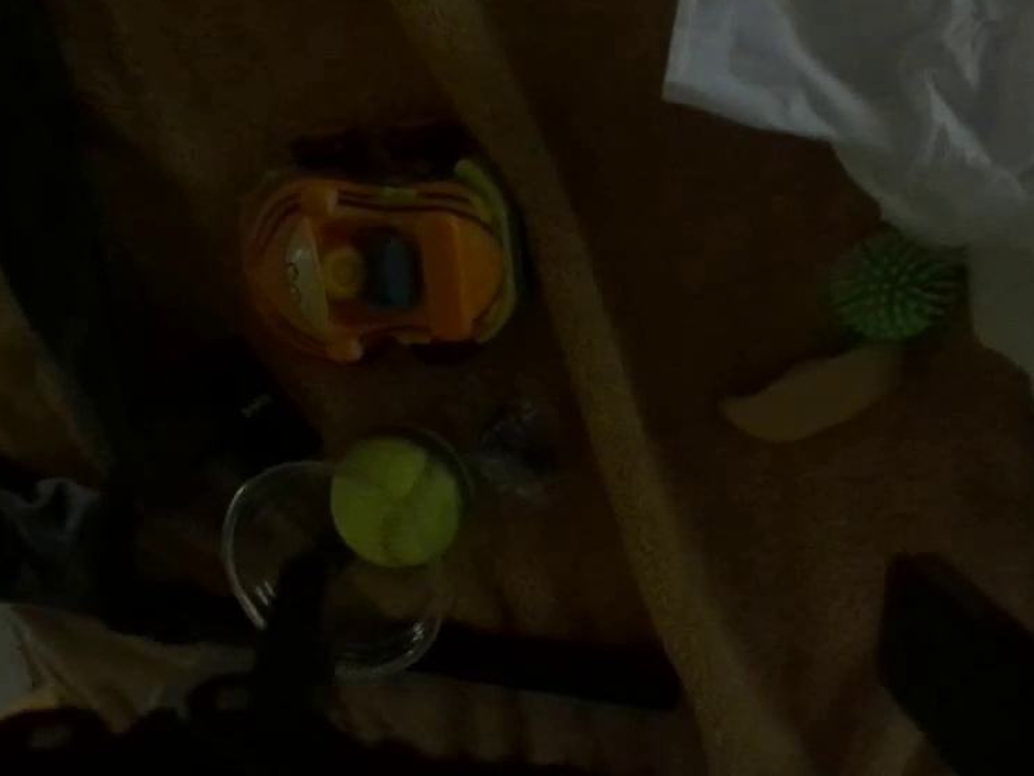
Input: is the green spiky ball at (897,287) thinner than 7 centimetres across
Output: Yes.
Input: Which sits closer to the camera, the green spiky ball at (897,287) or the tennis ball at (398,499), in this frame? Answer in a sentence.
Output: The green spiky ball is closer.
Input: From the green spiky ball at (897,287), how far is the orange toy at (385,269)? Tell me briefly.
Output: About 18.3 centimetres, straight-line.
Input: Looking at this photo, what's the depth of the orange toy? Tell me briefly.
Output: Around 39.8 centimetres.
